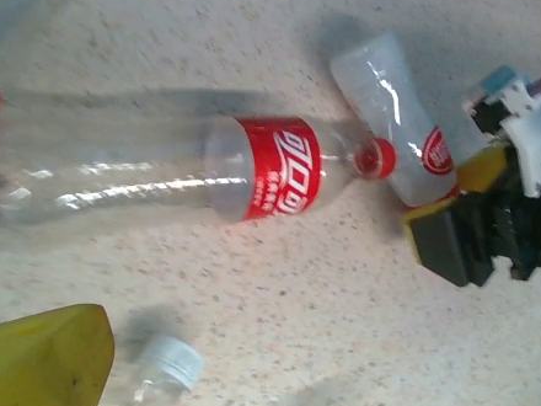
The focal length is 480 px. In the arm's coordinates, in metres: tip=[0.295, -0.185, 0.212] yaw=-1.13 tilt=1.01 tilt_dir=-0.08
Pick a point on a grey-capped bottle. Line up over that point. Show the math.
Grey-capped bottle: pixel (167, 362)
Where the gripper would land: (96, 331)
Error right in the image ≈ 0.027 m
Error up in the image ≈ -0.013 m
Image right, in the arm's axes = (cos(yaw), sin(yaw)) = (cos(-1.13), sin(-1.13)) = (0.427, -0.904)
Image up, in the arm's axes = (-sin(yaw), cos(yaw)) = (0.904, 0.427)
Move = error right × image right + error up × image up = 0.027 × (0.427, -0.904) + (-0.013) × (0.904, 0.427) = (0.000, -0.030) m
Target = tip + move = (0.295, -0.185) + (0.000, -0.030) = (0.295, -0.215) m
Length of the move = √(0.000² + (-0.030)²) = 0.030 m
Lined up to begin with (within 0.02 m)? 0.030 ≥ 0.02, so no
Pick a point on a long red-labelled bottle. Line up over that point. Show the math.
Long red-labelled bottle: pixel (266, 165)
Where the gripper would land: (96, 331)
Error right in the image ≈ 0.056 m
Error up in the image ≈ 0.084 m
Image right, in the arm's axes = (cos(yaw), sin(yaw)) = (cos(-1.13), sin(-1.13)) = (0.427, -0.904)
Image up, in the arm's axes = (-sin(yaw), cos(yaw)) = (0.904, 0.427)
Move = error right × image right + error up × image up = 0.056 × (0.427, -0.904) + 0.084 × (0.904, 0.427) = (0.100, -0.015) m
Target = tip + move = (0.295, -0.185) + (0.100, -0.015) = (0.395, -0.200) m
Length of the move = √(0.100² + (-0.015)²) = 0.101 m
Lined up to begin with (within 0.02 m)? 0.101 ≥ 0.02, so no
